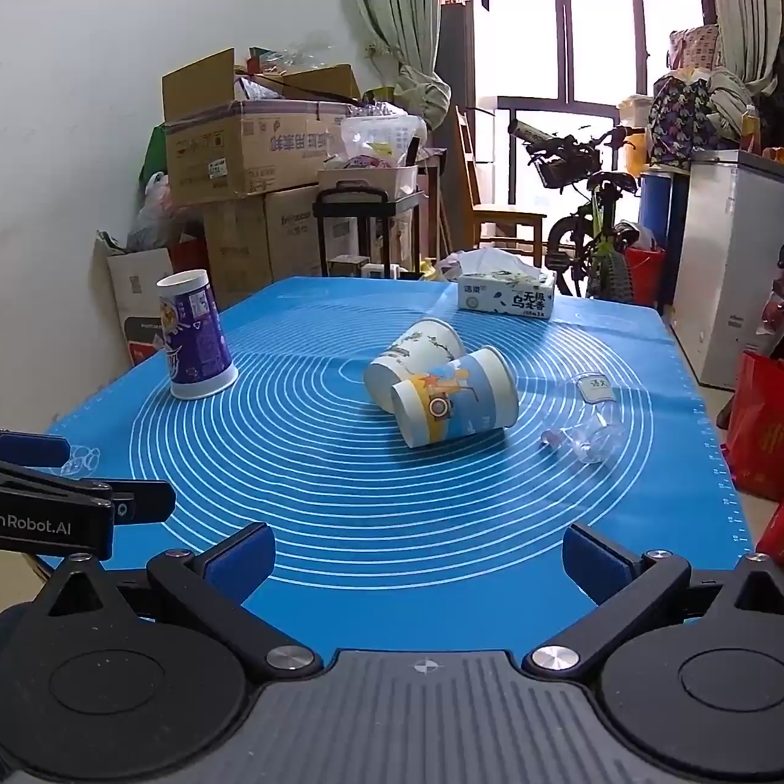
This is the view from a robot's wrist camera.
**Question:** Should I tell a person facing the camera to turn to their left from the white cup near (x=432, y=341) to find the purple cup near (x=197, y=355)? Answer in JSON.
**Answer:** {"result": "no"}

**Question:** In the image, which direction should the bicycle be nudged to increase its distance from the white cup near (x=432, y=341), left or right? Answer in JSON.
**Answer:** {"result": "right"}

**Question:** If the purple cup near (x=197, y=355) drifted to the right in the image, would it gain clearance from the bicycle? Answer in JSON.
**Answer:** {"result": "no"}

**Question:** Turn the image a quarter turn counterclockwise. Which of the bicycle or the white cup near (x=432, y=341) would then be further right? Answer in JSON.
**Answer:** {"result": "the white cup"}

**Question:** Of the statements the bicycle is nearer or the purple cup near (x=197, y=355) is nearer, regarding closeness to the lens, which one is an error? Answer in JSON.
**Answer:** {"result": "the bicycle is nearer"}

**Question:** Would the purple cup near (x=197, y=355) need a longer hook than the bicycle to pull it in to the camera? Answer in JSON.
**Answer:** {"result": "no"}

